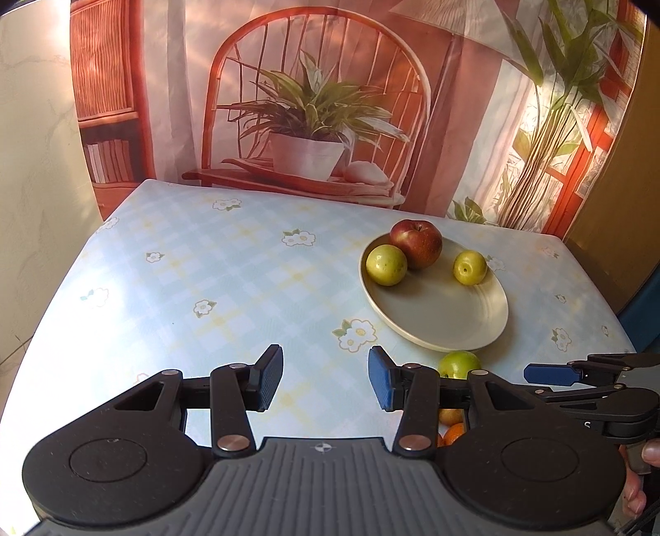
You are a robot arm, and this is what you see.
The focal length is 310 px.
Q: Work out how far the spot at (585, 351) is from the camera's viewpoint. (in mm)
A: 326mm
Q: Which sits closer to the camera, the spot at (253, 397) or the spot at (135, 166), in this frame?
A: the spot at (253, 397)
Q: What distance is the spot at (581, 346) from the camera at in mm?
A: 334mm
